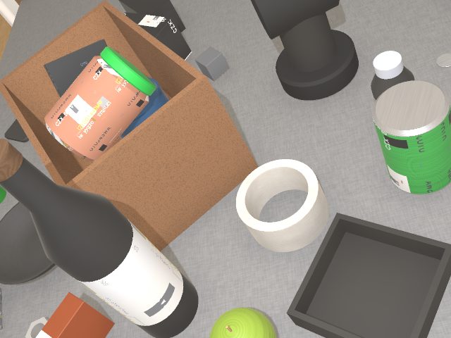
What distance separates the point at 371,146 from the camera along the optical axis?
0.660m

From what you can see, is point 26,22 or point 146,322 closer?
point 146,322

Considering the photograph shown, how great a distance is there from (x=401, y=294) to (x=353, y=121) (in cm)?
24.7

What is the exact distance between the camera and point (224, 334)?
0.517 meters

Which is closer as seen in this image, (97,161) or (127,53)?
(97,161)

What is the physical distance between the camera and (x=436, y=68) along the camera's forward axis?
27.27 inches

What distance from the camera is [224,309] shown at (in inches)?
23.81

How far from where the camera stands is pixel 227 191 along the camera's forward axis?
0.702 m

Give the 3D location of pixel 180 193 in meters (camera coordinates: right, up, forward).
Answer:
(-0.055, -0.031, 0.659)

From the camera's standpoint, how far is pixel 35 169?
0.443 meters

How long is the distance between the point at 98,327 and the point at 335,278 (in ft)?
0.923

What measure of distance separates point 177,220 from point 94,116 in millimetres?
164

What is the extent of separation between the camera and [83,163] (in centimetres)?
85.8

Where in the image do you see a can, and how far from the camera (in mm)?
(415,135), 514 mm

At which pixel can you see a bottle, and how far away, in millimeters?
[101, 248], 481 millimeters

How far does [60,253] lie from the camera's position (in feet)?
1.557

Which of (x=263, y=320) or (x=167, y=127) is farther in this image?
(x=167, y=127)

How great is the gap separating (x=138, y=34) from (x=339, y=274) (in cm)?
39.8

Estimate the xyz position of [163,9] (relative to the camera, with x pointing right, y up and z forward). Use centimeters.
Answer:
(-10.9, 27.8, 93.7)
